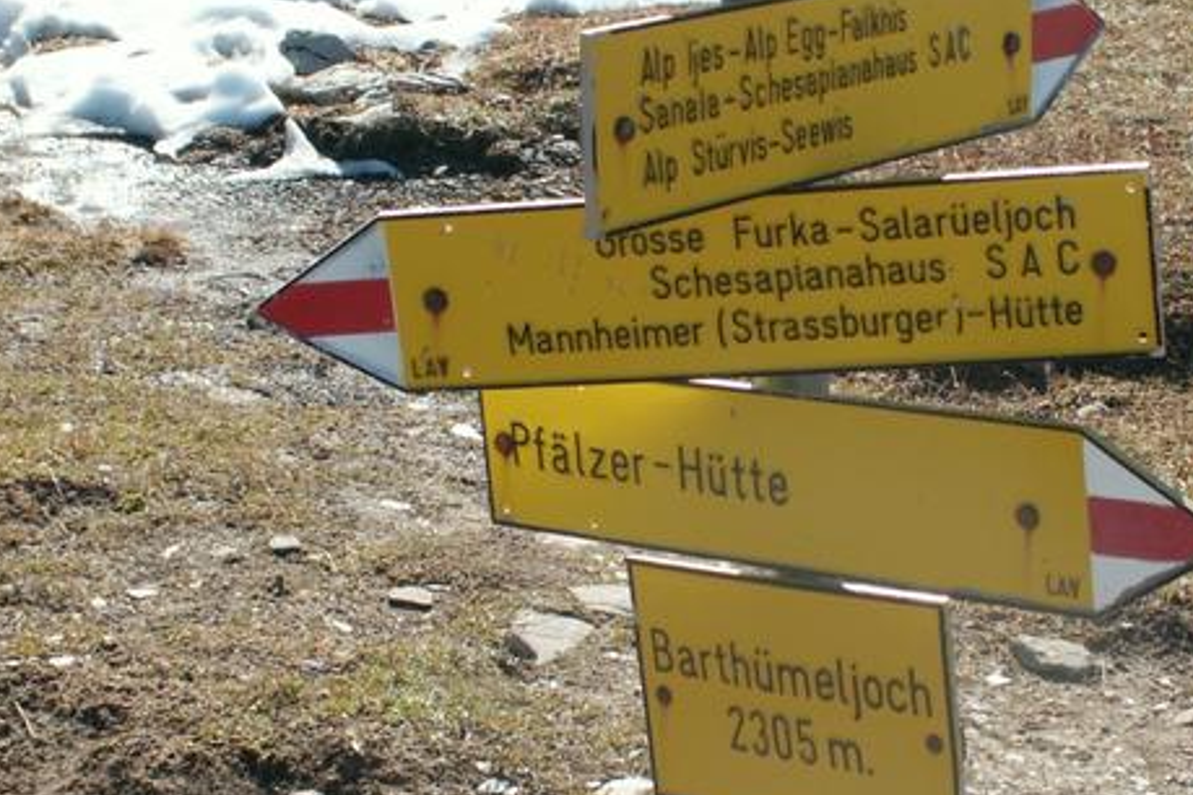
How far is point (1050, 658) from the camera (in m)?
5.487
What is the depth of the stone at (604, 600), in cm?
582.5
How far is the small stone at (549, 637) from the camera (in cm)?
559.0
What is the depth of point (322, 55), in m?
11.034
